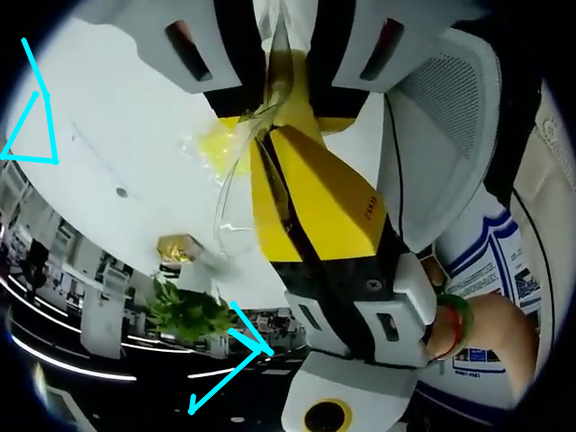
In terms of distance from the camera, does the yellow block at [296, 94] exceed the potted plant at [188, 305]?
no

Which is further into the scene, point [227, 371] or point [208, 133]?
point [227, 371]

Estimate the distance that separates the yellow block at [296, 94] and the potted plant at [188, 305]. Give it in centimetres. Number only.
70.7

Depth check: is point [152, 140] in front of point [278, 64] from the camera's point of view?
no

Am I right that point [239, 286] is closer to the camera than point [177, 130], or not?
no

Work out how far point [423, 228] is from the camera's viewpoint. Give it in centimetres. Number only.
32.4

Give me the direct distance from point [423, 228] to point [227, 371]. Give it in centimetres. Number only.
622.7

